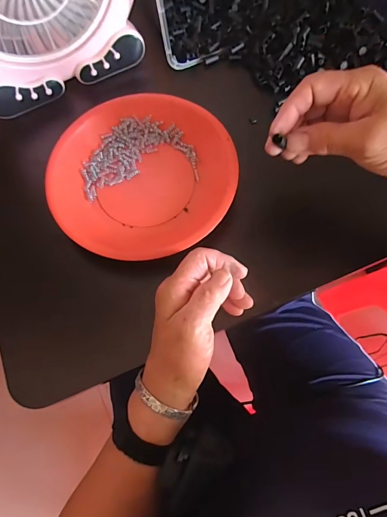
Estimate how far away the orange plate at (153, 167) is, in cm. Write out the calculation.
Opposite edges: (44, 176), (238, 176)
True size ≈ 20.8 cm
Size in the image = 238 − 44 = 194 px
Focal length ≈ 350 px
Distance from the camera = focal length × true size ÷ size in the image = 350 × 20.8 ÷ 194 = 37.5 cm
